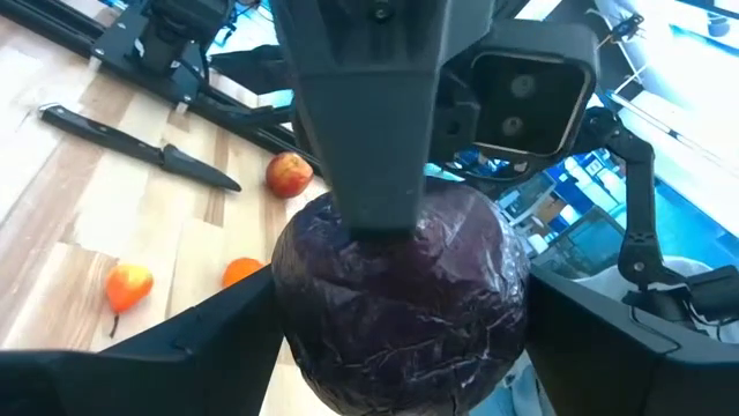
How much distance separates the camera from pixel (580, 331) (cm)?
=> I'd estimate 7.5 centimetres.
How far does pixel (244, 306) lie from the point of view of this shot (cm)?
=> 7.4 centimetres, roughly.
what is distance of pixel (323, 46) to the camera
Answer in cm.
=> 5.8 centimetres, roughly.
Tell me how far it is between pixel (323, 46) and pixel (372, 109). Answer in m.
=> Straight line: 0.013 metres.
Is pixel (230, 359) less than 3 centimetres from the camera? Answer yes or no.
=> no
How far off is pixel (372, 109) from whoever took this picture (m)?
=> About 0.064 metres from the camera.
